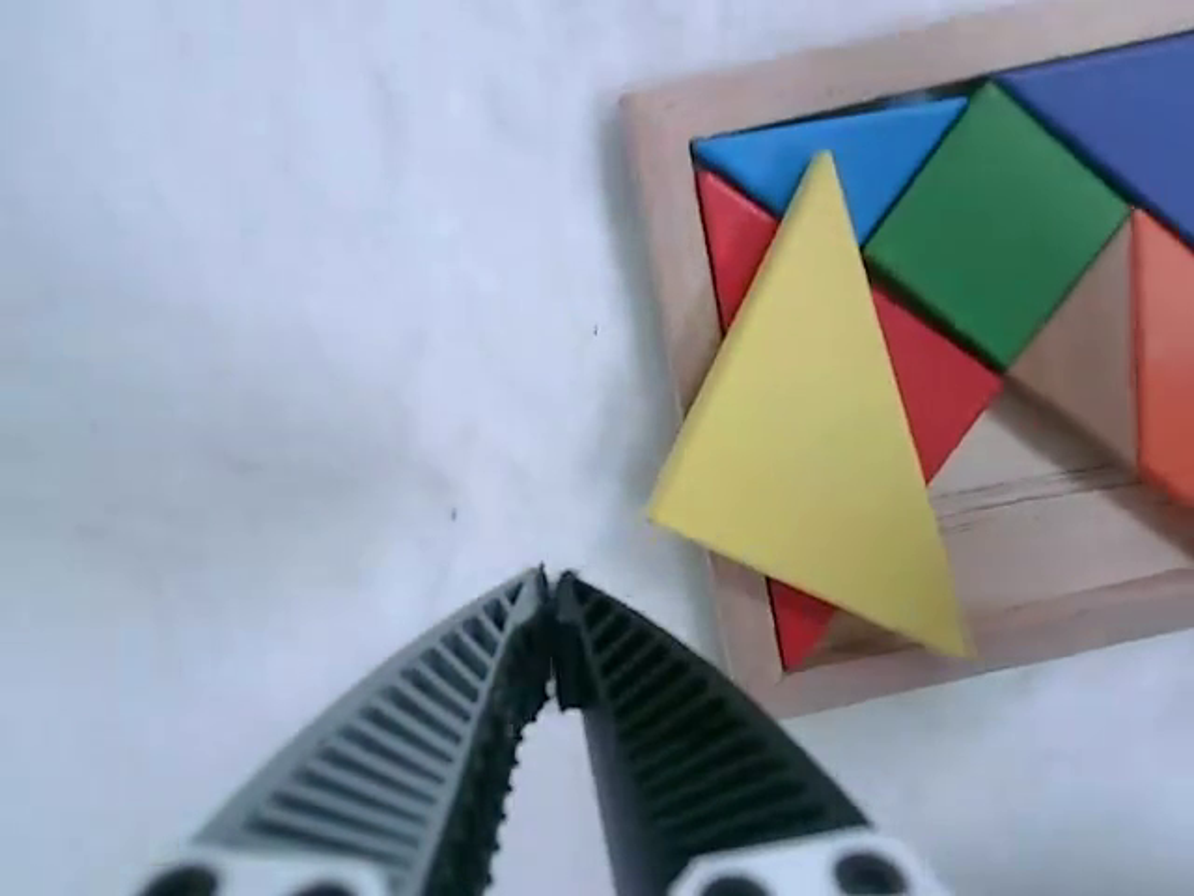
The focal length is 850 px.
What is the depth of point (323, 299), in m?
0.14
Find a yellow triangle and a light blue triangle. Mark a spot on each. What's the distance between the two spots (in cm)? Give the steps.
Yellow triangle: pixel (821, 430), depth ≈ 14.2 cm
Light blue triangle: pixel (840, 148), depth ≈ 13.4 cm
Offset in the image plane ≈ 4.4 cm
Depth offset = 14.2 − 13.4 = 0.8 cm
Straight-line distance = √(offset in the image plane² + depth offset²) = √(4.4² + 0.8²) = 4.5 cm
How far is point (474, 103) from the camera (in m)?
0.13
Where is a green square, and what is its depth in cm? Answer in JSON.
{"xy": [999, 213], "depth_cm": 13.6}
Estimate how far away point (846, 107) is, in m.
0.13
